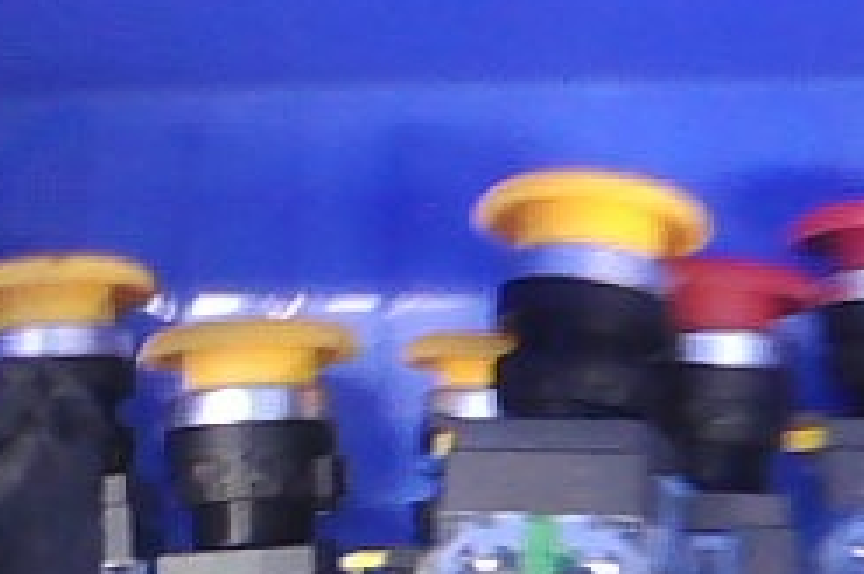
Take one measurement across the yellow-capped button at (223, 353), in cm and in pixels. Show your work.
Physical size ≈ 3.6 cm
Opposite edges: (141, 359), (354, 346)
Apparent size = √((354 - 141)² + (359 - 346)²) = 213 px
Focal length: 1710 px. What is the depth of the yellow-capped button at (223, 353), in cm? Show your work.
Distance = focal length × physical size / apparent size = 1710 × 3.6 / 213 = 28.9 cm
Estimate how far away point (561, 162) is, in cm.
33.9
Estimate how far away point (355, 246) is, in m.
0.335
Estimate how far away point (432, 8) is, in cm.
31.4
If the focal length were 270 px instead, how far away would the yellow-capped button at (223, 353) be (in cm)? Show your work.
Distance = focal length × physical size / apparent size = 270 × 3.6 / 213 = 4.6 cm
